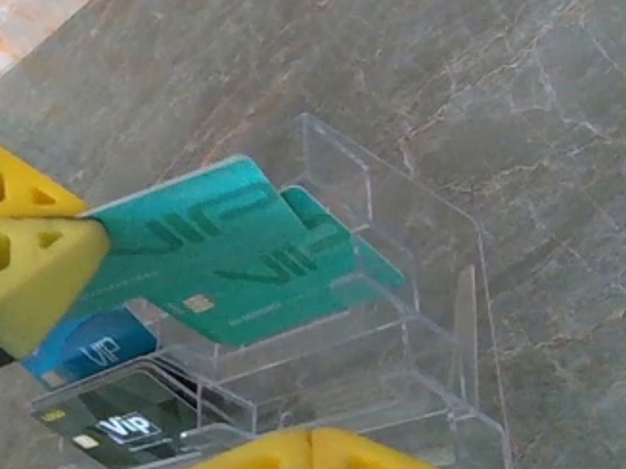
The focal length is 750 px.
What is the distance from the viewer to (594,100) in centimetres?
27.5

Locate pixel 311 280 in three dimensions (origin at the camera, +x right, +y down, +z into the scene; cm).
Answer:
(-0.1, 1.4, 24.0)

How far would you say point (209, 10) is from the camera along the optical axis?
0.519m

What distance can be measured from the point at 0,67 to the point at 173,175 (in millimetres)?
473

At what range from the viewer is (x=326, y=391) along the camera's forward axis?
318 millimetres

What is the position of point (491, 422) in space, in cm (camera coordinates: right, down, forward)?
(6.1, 6.4, 26.1)

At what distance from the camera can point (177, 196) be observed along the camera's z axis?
19.3 cm

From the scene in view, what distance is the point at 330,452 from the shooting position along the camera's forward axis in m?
0.084

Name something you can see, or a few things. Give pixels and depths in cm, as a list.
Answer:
- blue card (94, 345): 30.9 cm
- teal card (203, 226): 20.6 cm
- black card (127, 437): 32.4 cm

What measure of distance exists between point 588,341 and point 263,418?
0.486 feet

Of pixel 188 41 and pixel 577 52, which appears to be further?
pixel 188 41

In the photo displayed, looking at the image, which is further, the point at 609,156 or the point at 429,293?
the point at 429,293

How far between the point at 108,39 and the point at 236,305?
18.05 inches

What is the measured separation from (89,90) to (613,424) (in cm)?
51.1

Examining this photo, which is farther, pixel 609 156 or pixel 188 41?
pixel 188 41

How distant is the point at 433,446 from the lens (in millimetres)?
274

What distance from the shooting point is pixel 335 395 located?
0.313 m

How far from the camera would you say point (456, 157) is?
31.3 cm
